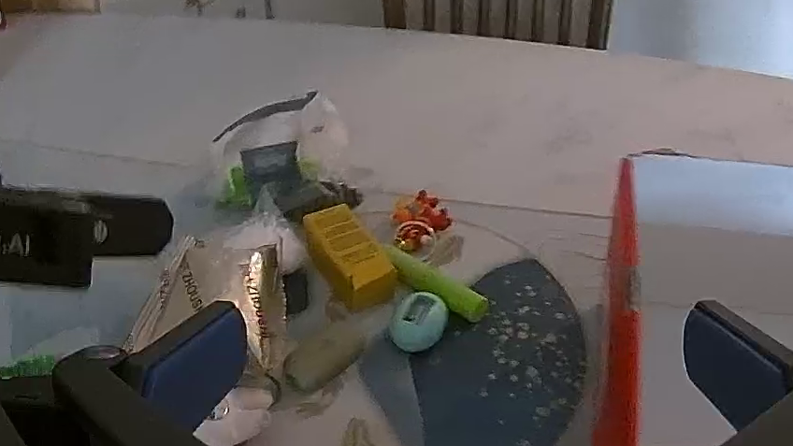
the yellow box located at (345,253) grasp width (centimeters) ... 3.9
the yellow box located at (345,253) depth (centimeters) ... 42.1
